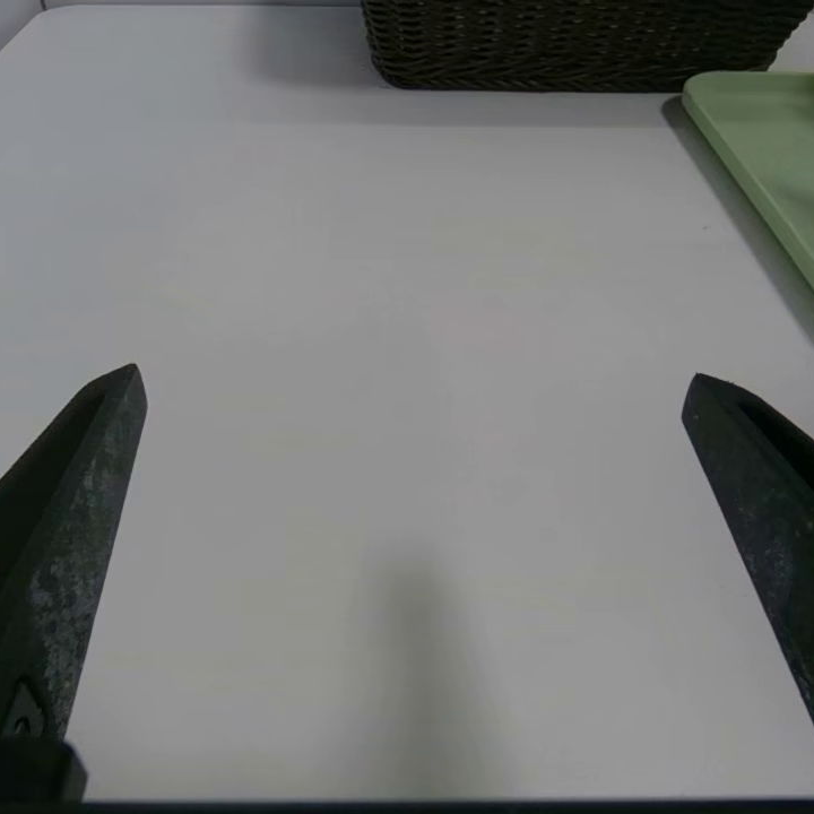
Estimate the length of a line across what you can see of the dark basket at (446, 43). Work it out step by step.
Real span ~ 23.3 cm
Edges: (370, 45), (780, 45)
Span in the image = 780 - 370 = 410 px
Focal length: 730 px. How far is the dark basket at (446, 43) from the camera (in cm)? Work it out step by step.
Distance from the camera = focal length * real span / span in the image = 730 * 23.3 / 410 = 41.5 cm
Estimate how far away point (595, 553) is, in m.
0.21
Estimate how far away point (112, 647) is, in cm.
18.8
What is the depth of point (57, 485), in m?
0.09
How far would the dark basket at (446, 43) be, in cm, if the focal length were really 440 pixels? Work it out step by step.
Distance from the camera = focal length * real span / span in the image = 440 * 23.3 / 410 = 25.0 cm
